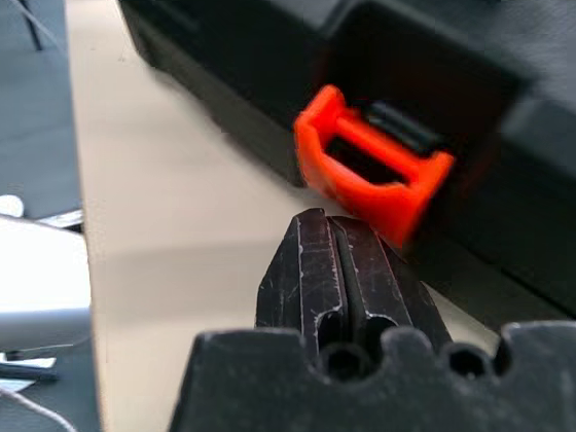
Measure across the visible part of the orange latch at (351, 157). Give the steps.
Physical size ≈ 3.0 cm
Opposite edges: (295, 124), (428, 202)
Size in pixels = sqrt((428 - 295)^2 + (202 - 124)^2) = 154 px
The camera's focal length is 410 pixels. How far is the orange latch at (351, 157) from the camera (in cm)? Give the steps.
Distance = focal length * physical size / size in pixels = 410 * 3.0 / 154 = 8.0 cm
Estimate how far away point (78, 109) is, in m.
0.144
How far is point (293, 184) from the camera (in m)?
0.131
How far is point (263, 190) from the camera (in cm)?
13.1
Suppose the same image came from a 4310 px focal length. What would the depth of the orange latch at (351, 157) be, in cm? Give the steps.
Distance = focal length * physical size / size in pixels = 4310 * 3.0 / 154 = 84.0 cm
